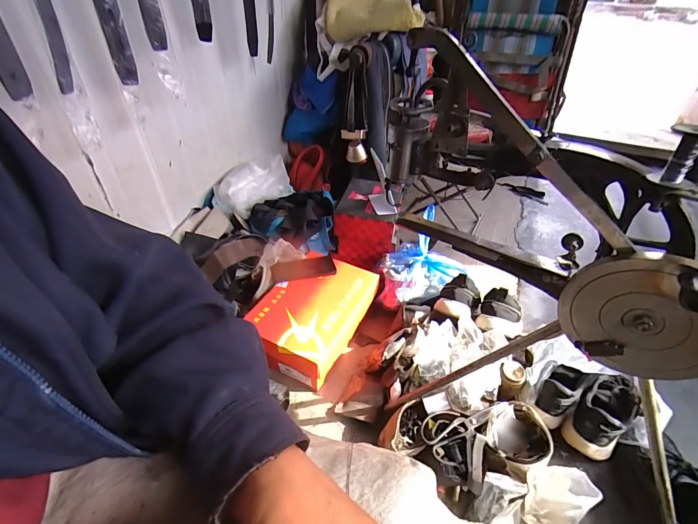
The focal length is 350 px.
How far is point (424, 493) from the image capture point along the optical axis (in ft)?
0.988

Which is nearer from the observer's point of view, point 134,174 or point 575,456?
point 575,456

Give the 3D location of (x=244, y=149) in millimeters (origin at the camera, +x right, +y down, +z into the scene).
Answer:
(-309, -332, 1040)

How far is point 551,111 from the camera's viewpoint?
1.356 metres

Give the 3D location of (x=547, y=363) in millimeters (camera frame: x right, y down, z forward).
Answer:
(393, 201, 698)

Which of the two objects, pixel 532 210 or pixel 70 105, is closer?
pixel 70 105

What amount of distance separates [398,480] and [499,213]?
1095 millimetres

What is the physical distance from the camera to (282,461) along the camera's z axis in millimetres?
221

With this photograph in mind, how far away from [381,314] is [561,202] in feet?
2.738

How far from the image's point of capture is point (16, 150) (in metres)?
0.222

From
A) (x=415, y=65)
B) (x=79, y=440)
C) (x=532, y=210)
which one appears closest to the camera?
(x=79, y=440)

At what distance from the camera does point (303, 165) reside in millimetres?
1180

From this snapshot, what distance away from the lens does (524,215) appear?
1251 mm

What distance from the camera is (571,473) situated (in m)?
0.589

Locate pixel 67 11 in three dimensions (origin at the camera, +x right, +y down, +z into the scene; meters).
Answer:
(-0.433, -0.386, 0.544)

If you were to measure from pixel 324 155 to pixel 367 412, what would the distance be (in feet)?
2.541

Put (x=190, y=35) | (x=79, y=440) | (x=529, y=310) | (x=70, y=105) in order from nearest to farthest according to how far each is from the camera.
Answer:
1. (x=79, y=440)
2. (x=70, y=105)
3. (x=190, y=35)
4. (x=529, y=310)

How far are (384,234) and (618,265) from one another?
559 millimetres

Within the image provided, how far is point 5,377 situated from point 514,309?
78.4cm

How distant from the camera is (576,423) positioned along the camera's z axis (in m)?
0.667

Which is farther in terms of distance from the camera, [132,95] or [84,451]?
[132,95]

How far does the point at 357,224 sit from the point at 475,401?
0.483m

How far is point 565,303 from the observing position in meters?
0.444
